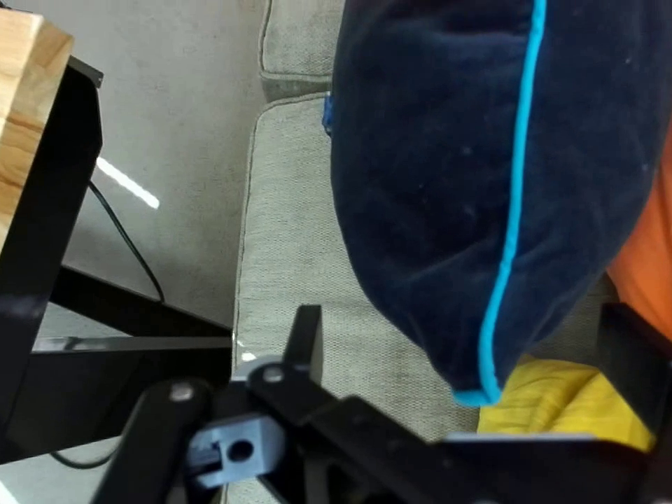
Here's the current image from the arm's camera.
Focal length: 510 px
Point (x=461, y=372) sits 14.5 centimetres from the camera.
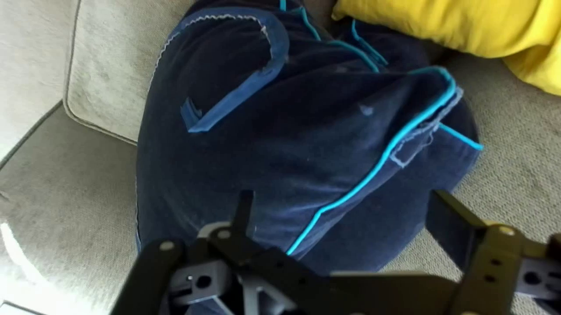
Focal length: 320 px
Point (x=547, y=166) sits 33.5 centimetres from the camera.
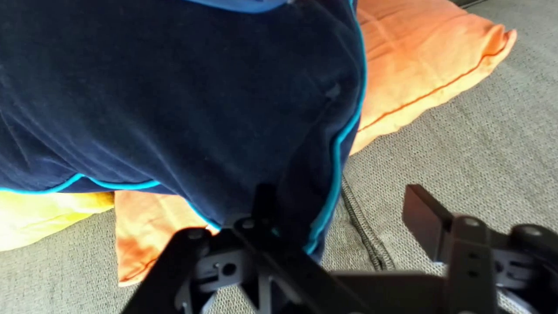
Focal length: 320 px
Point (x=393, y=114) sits 28.4 centimetres from the camera.
